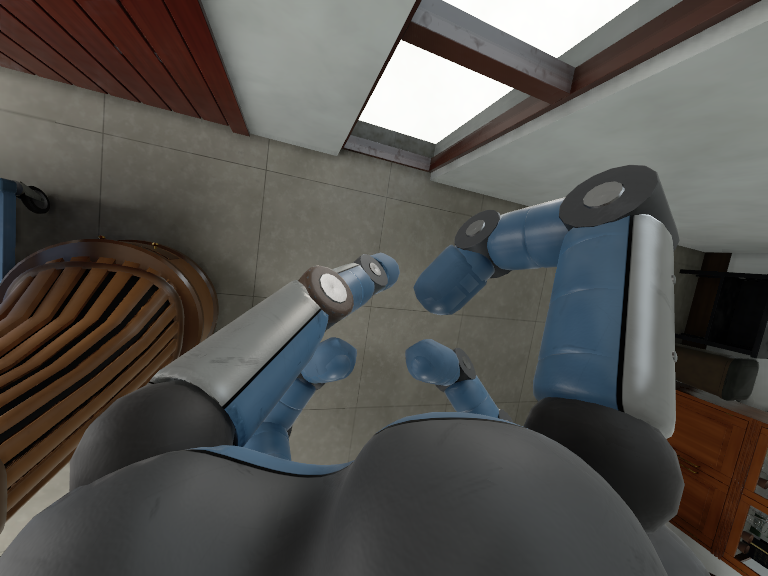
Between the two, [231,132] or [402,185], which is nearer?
[231,132]

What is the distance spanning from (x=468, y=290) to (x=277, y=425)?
0.12 m

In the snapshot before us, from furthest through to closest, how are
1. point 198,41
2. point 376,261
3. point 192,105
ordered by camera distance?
point 192,105 > point 198,41 > point 376,261

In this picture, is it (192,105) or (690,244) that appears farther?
(690,244)

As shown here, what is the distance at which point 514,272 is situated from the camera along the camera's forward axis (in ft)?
6.12

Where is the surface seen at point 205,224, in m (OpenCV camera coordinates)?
(-0.817, -0.291, 1.279)

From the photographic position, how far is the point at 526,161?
1144 millimetres

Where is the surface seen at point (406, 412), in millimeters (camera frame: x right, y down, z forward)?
(141, 783, 1757)

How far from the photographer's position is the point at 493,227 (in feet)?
0.33

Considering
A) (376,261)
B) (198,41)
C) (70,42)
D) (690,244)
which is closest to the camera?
(376,261)

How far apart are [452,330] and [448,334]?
3.7 cm

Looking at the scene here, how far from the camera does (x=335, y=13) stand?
22.45 inches

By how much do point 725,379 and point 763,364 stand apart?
44.5 centimetres

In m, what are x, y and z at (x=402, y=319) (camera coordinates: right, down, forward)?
(0.110, 0.187, 1.657)

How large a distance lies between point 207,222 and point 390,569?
1.53 metres

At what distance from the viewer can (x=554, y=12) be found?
67.51 inches

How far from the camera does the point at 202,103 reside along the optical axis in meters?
1.06

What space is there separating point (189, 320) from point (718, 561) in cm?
415.9

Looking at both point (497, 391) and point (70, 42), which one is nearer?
point (70, 42)

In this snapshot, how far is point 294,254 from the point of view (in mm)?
1417

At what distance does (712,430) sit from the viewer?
2.08 meters

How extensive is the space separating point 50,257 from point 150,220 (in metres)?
0.36

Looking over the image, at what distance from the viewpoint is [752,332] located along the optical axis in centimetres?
217.1
